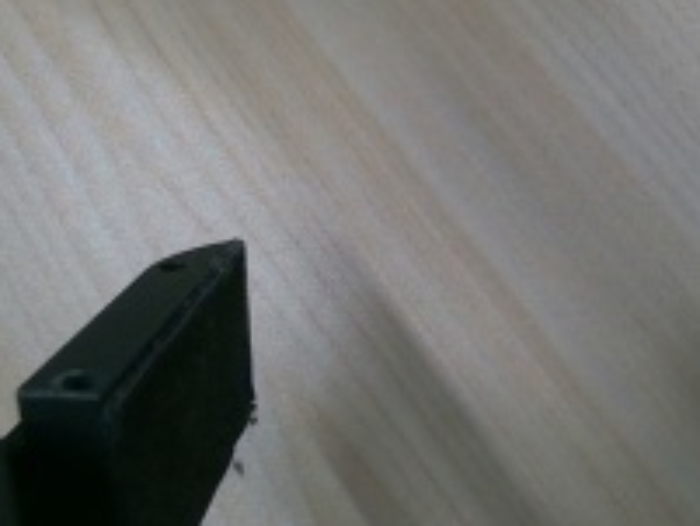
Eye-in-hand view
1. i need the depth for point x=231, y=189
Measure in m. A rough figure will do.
I'd say 0.14 meters.
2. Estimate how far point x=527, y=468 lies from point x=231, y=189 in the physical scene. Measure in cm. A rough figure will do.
They're about 7 centimeters apart.
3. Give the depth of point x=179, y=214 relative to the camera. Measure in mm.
Depth: 137 millimeters.
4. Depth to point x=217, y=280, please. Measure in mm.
Depth: 87 millimeters.
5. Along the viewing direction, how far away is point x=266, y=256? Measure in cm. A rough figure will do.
13 centimeters or so.
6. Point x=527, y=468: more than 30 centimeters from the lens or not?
no
